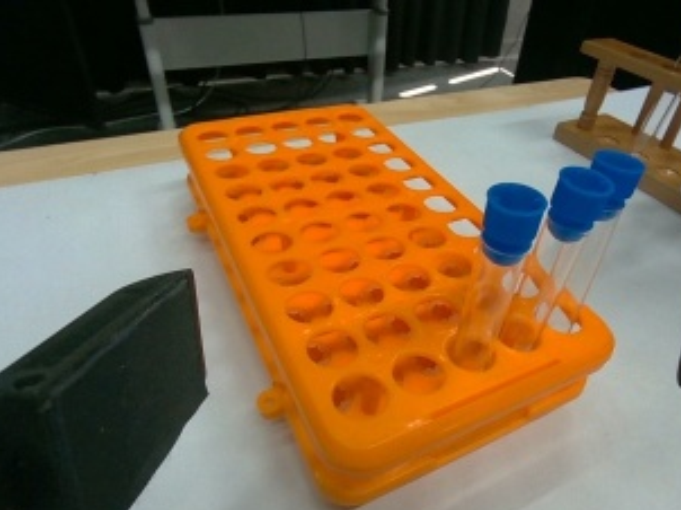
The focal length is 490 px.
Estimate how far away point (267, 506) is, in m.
0.180
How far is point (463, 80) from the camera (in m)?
2.357
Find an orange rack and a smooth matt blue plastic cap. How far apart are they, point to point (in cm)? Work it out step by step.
Orange rack: at (343, 231), depth ~ 23.1 cm
Smooth matt blue plastic cap: at (515, 206), depth ~ 13.6 cm
Difference across the image ~ 5.7 cm
Depth difference = 23.1 - 13.6 = 9.5 cm
Straight-line distance = sqrt(difference across the image**2 + depth difference**2) = sqrt(5.7**2 + 9.5**2) = 11.1 cm
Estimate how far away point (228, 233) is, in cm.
22.3
